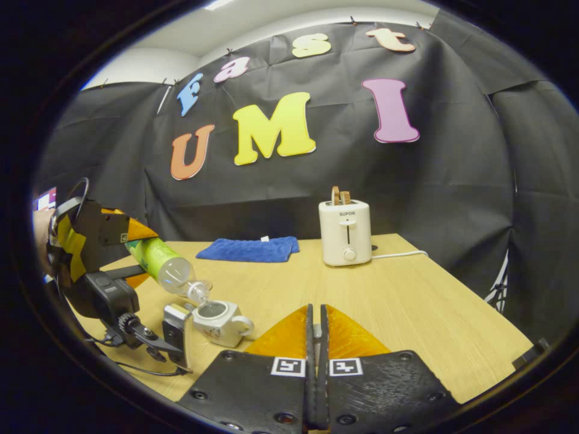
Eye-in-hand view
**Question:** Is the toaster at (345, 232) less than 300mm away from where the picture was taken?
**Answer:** no

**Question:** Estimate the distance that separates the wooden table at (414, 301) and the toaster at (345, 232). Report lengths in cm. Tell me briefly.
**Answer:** The straight-line distance between the wooden table at (414, 301) and the toaster at (345, 232) is 23.2cm.

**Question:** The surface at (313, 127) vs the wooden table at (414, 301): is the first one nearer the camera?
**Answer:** no

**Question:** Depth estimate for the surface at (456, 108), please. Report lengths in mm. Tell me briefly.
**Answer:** Relative to the camera, the surface at (456, 108) sits at a depth of 367mm.

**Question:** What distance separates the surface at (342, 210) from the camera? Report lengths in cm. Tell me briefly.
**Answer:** The estimated depth of the surface at (342, 210) from the camera is 41.4cm.

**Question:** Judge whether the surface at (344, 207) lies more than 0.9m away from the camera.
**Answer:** no

